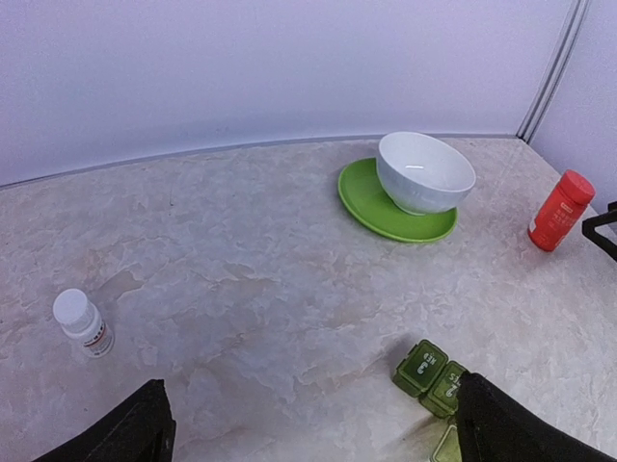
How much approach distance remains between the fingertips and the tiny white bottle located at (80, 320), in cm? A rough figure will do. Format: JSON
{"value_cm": 8}
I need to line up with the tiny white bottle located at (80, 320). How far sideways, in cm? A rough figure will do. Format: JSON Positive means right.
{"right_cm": -16}
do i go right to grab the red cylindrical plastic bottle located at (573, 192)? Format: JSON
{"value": true}
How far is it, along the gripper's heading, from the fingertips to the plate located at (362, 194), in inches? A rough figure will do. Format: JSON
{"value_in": 12}
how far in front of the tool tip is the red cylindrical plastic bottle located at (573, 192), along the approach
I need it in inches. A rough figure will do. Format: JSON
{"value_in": 10}
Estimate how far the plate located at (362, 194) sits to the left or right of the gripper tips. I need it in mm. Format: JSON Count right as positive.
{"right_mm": 63}
